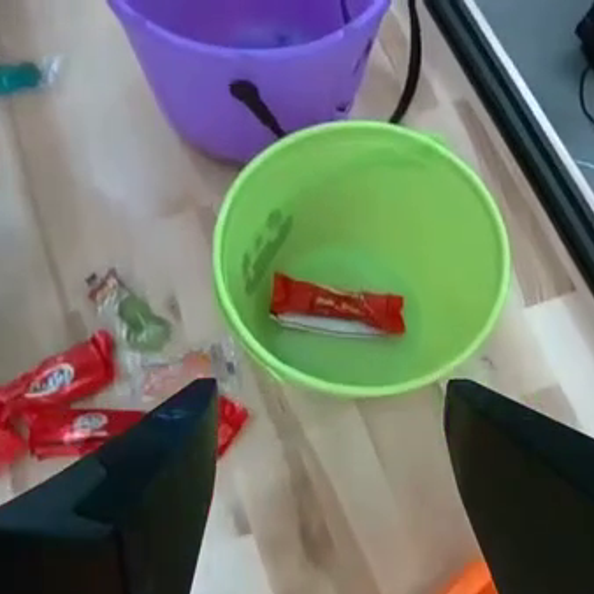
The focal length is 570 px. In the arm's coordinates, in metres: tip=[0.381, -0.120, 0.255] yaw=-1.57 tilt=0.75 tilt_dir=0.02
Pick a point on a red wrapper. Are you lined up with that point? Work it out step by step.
Red wrapper: pixel (317, 308)
Where the gripper would land, going straight down: (317, 507)
Offset right in the image ≈ 0.001 m
Offset up in the image ≈ 0.122 m
Image right, in the arm's axes = (cos(yaw), sin(yaw)) = (cos(-1.57), sin(-1.57)) = (0.001, -1.000)
Image up, in the arm's axes = (-sin(yaw), cos(yaw)) = (1.000, 0.001)
Move = offset right * image right + offset up * image up = 0.001 * (0.001, -1.000) + 0.122 * (1.000, 0.001) = (0.122, -0.001) m
Goal = tip + move = (0.381, -0.120) + (0.122, -0.001) = (0.503, -0.121) m
Length of the move = sqrt(0.122^2 + (-0.001)^2) = 0.122 m
Lined up (within 0.02 m)? 0.122 >= 0.02, so no
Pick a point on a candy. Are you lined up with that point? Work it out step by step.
Candy: pixel (74, 375)
Where the gripper would land, going straight down: (317, 507)
Offset right in the image ≈ -0.154 m
Offset up in the image ≈ 0.078 m
Image right, in the arm's axes = (cos(yaw), sin(yaw)) = (cos(-1.57), sin(-1.57)) = (0.001, -1.000)
Image up, in the arm's axes = (-sin(yaw), cos(yaw)) = (1.000, 0.001)
Move = offset right * image right + offset up * image up = -0.154 * (0.001, -1.000) + 0.078 * (1.000, 0.001) = (0.078, 0.154) m
Goal = tip + move = (0.381, -0.120) + (0.078, 0.154) = (0.459, 0.034) m
Length of the move = sqrt(0.078^2 + 0.154^2) = 0.173 m
Lined up (within 0.02 m)? 0.173 >= 0.02, so no
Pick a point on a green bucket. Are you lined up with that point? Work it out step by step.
Green bucket: pixel (359, 211)
Where the gripper would land, going straight down: (317, 507)
Offset right in the image ≈ 0.028 m
Offset up in the image ≈ 0.177 m
Image right, in the arm's axes = (cos(yaw), sin(yaw)) = (cos(-1.57), sin(-1.57)) = (0.001, -1.000)
Image up, in the arm's axes = (-sin(yaw), cos(yaw)) = (1.000, 0.001)
Move = offset right * image right + offset up * image up = 0.028 * (0.001, -1.000) + 0.177 * (1.000, 0.001) = (0.177, -0.028) m
Goal = tip + move = (0.381, -0.120) + (0.177, -0.028) = (0.558, -0.148) m
Length of the move = sqrt(0.177^2 + (-0.028)^2) = 0.179 m
Lined up (within 0.02 m)? 0.179 >= 0.02, so no
